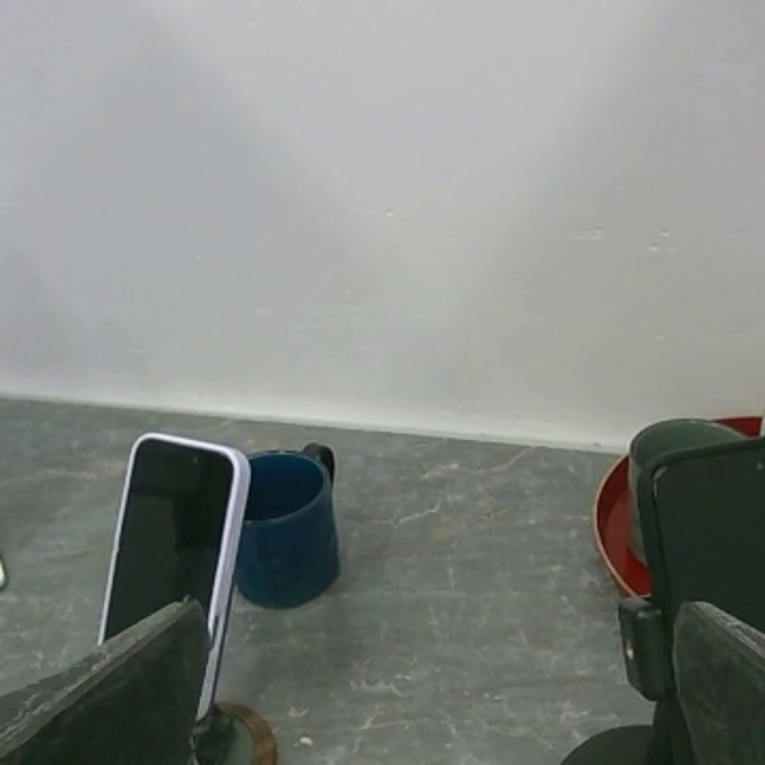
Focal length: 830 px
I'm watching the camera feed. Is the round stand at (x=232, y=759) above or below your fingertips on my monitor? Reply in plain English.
In the 2D image, the round stand at (x=232, y=759) is below the fingertips.

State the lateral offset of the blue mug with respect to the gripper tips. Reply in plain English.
Approximately 10.5 centimeters left.

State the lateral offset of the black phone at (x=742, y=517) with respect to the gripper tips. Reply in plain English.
Approximately 10.9 centimeters right.

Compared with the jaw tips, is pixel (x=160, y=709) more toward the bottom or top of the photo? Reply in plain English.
Pixel (x=160, y=709) is closer to the bottom edge than the jaw tips.

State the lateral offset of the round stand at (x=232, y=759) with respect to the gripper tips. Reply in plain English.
Approximately 12.7 centimeters left.

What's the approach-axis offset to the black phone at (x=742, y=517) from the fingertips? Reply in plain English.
That'd be 11.0 centimeters.

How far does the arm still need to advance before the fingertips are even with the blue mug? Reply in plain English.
27.5 centimeters.

